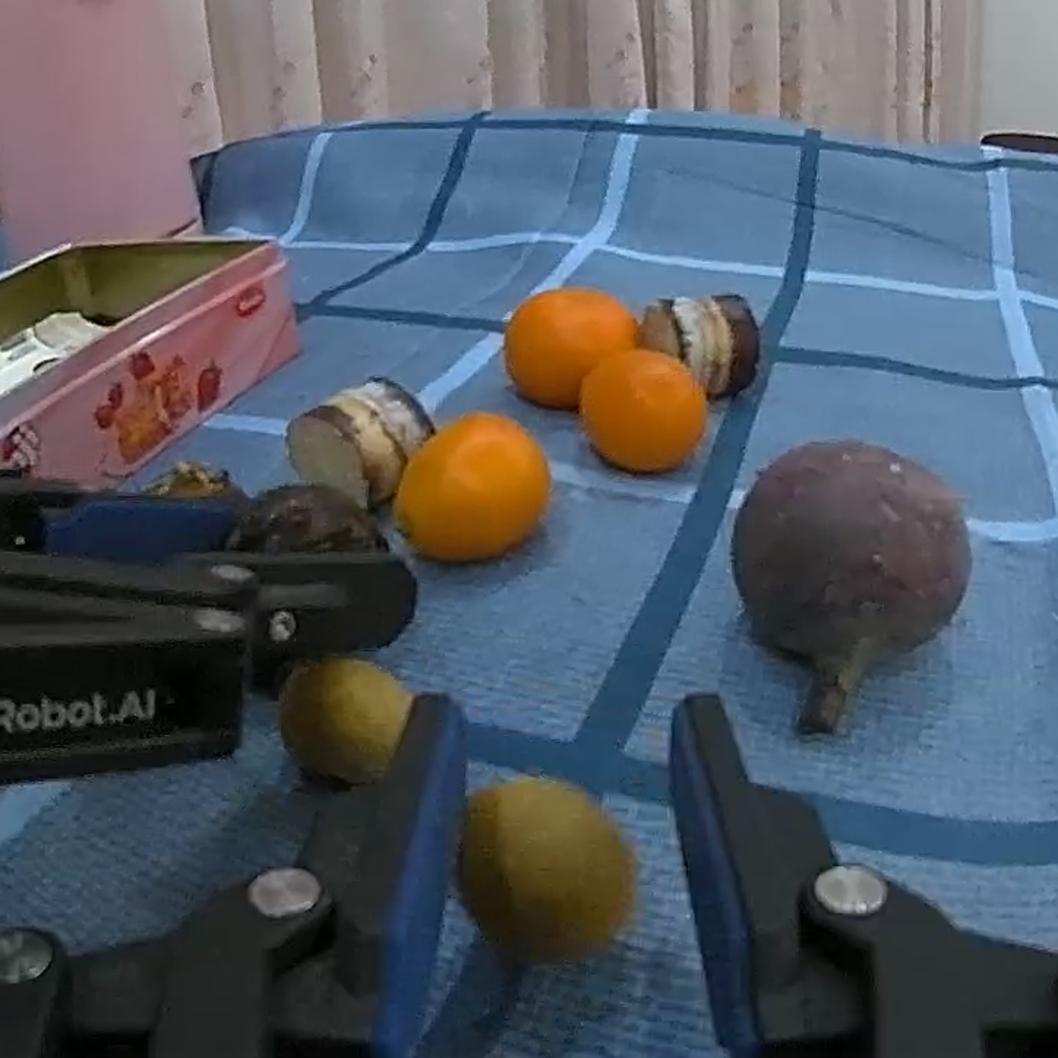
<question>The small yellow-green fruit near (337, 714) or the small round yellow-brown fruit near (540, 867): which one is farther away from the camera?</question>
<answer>small yellow-green fruit</answer>
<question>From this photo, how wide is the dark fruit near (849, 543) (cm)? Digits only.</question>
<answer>4.9</answer>
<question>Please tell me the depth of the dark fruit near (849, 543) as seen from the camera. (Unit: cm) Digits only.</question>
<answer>16.3</answer>
